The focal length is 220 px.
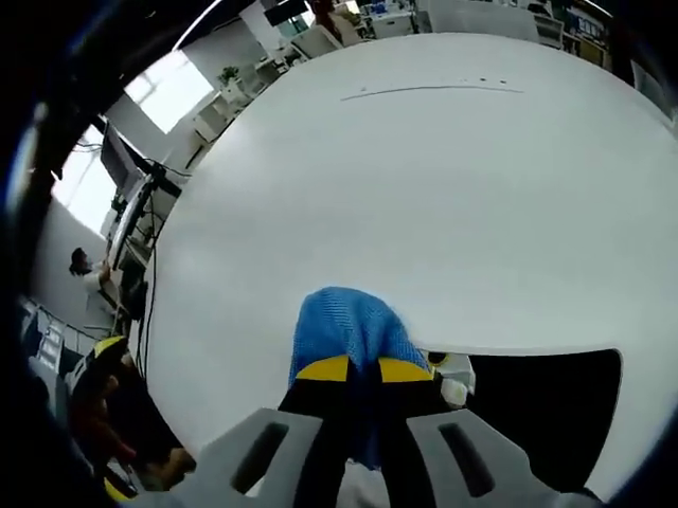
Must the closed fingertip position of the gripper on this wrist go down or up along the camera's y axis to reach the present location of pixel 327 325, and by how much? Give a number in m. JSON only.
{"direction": "up", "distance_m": 0.020}

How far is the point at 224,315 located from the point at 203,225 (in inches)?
6.57

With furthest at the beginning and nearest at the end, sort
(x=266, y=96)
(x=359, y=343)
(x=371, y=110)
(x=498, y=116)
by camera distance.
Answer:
(x=266, y=96), (x=371, y=110), (x=498, y=116), (x=359, y=343)

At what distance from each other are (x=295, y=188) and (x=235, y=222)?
0.087m

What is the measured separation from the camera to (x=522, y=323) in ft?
0.340

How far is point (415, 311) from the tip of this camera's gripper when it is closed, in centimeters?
3.7

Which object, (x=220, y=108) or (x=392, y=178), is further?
(x=220, y=108)

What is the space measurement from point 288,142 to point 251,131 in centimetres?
18.8

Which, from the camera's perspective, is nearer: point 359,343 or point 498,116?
point 359,343

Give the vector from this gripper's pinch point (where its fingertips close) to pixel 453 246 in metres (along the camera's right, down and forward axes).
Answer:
(0.061, -0.063, 0.015)

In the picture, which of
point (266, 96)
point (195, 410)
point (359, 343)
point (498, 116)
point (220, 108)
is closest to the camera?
point (359, 343)

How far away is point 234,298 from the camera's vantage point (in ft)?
0.628

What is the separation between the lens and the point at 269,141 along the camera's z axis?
312 mm

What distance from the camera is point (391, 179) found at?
0.610 ft

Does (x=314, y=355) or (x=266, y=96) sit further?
(x=266, y=96)

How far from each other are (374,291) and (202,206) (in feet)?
1.091

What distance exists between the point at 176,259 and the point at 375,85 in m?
0.441

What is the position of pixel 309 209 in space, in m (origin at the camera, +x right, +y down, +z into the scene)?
(-0.038, -0.045, 0.204)

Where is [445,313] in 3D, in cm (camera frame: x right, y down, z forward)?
(5.9, 3.5, 12.6)

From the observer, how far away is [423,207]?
0.535 ft

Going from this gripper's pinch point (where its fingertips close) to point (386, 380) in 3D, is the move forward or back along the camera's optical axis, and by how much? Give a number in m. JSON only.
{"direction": "back", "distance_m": 0.046}

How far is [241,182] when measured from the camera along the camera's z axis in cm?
28.3

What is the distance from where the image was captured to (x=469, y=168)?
0.163 metres

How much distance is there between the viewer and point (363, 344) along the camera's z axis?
101mm

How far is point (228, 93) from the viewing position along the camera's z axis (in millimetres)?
2268

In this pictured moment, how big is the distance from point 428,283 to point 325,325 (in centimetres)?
7.2

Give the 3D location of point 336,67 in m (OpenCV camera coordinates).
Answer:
(-0.035, -0.496, 0.423)
